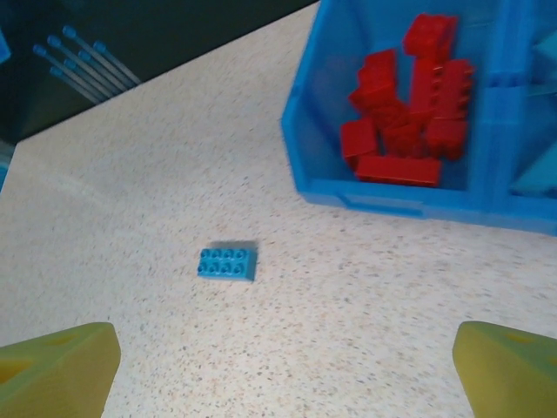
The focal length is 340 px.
Along the tool axis, the blue brick sits beyond the tool tip by 23.4 cm.
For alignment with the blue brick, the direction of travel is left.
